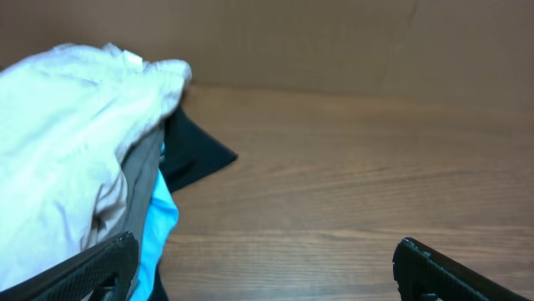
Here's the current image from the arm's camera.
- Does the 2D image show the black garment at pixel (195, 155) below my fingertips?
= no
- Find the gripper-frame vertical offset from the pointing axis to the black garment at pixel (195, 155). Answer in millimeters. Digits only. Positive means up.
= -120
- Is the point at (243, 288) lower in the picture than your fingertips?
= yes
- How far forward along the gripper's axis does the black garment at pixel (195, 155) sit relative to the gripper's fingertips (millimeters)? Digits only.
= 306
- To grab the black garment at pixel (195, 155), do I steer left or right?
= left
